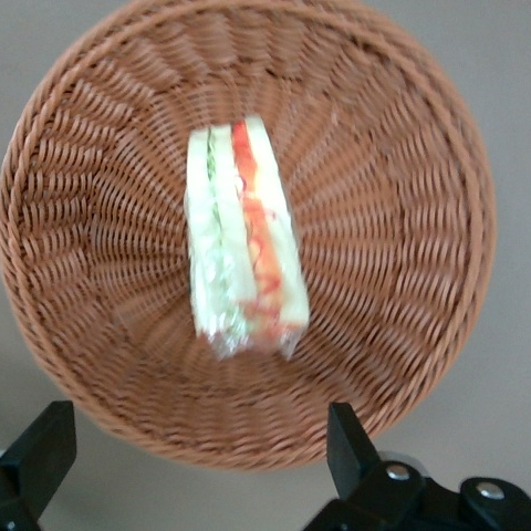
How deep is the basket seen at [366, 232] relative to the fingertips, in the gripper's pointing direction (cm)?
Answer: 13.6 cm
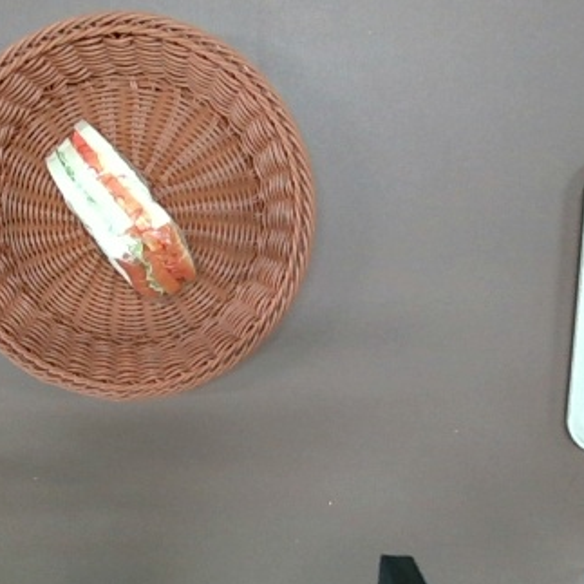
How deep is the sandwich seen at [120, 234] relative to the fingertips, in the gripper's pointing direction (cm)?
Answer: 38.0 cm
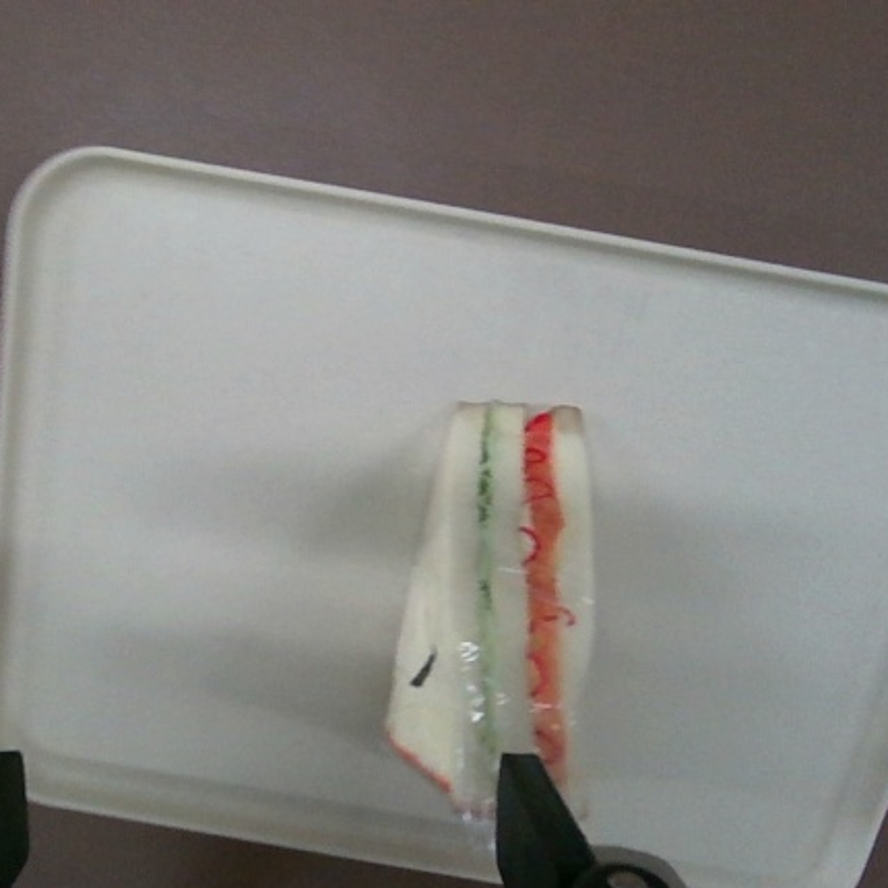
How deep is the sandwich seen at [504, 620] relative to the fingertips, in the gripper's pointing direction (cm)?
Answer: 12.8 cm
